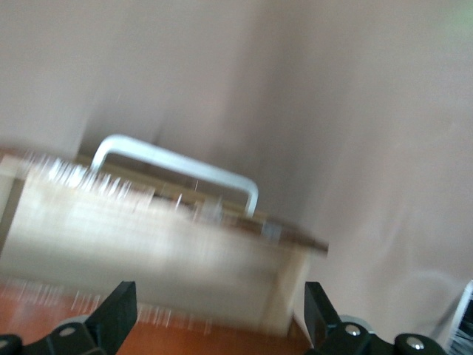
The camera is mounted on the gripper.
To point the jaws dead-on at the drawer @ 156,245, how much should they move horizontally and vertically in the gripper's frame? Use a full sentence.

The sideways and vertical offset from the gripper's axis to the drawer @ 156,245 is 0.086 meters to the left and 0.028 meters down.

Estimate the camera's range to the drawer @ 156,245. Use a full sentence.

Relative to the camera, the drawer @ 156,245 sits at a depth of 0.334 meters.

